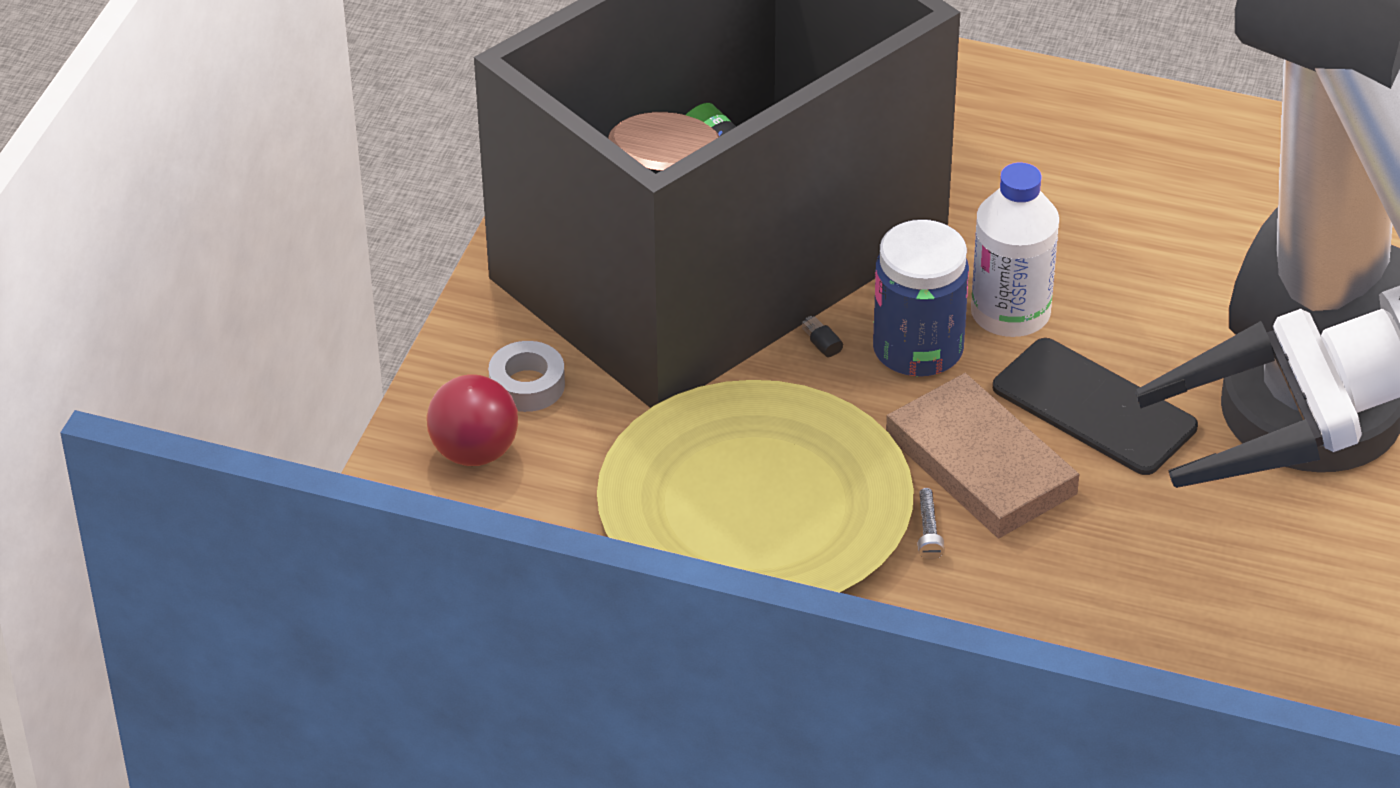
* **straight-line distance the box at [982, 455] to the jar at [920, 298]:** 0.13 m
* **the plate at [760, 482] z-depth:** 2.52 m
* **distance the plate at [760, 482] to the spot at [476, 201]:** 1.42 m
* **point-to-point distance the spot at [852, 148]–the spot at [225, 295]:** 0.68 m
